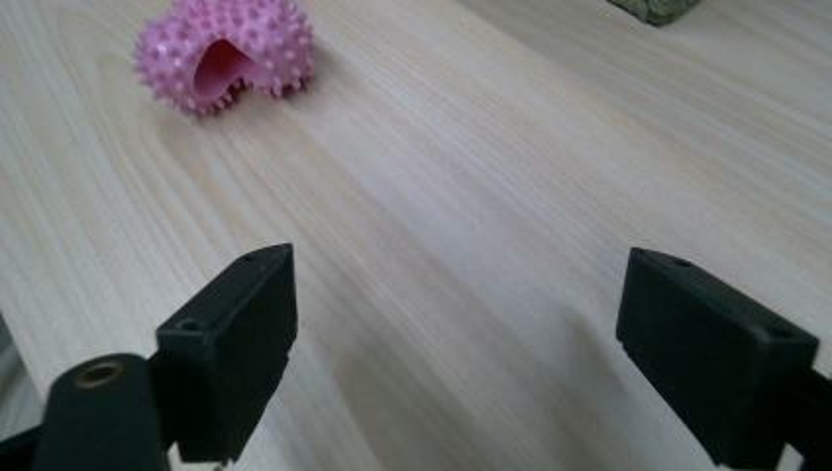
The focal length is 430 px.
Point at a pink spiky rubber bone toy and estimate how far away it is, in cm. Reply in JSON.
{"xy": [218, 44], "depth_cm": 14.2}
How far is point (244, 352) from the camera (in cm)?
7.0
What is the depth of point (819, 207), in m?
0.128
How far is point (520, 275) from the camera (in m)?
0.125
